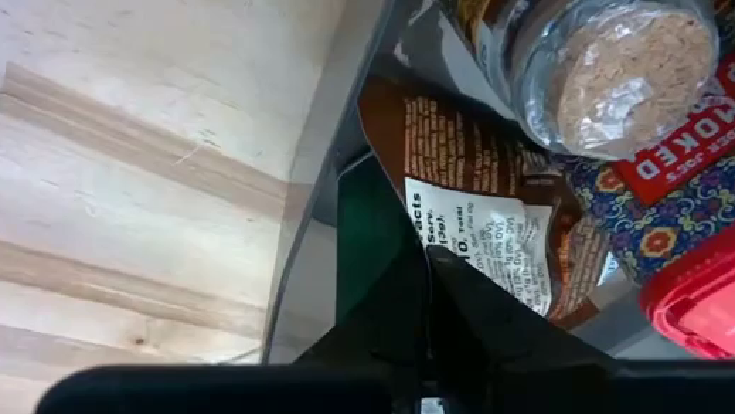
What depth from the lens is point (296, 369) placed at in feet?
0.120

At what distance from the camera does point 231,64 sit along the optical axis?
0.136 metres

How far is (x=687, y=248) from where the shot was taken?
0.086 metres

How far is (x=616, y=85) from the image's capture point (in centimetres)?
7.8

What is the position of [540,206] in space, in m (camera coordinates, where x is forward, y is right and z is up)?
(0.131, 0.050, 0.000)

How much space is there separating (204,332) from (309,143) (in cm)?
12.5

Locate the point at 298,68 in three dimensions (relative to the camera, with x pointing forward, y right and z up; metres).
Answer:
(0.139, -0.021, 0.042)

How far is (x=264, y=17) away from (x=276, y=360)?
18.6 cm

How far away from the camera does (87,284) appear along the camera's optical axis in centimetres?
19.6

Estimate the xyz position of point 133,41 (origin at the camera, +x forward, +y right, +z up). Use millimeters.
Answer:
(128, -65, 46)

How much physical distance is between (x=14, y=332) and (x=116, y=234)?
0.277 feet

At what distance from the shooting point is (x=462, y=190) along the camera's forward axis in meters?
0.124

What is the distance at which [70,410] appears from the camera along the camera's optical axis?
0.123ft

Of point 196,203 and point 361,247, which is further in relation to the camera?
point 196,203

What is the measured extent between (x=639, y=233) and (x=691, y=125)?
0.085 feet

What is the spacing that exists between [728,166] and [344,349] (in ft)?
0.270

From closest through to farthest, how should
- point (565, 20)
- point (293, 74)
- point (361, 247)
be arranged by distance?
point (565, 20) < point (361, 247) < point (293, 74)

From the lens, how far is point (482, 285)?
82mm

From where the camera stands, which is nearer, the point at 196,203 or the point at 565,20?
the point at 565,20

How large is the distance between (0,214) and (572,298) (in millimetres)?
193

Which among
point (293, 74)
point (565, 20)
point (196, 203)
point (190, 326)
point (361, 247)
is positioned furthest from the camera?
point (190, 326)

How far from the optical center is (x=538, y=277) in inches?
5.03
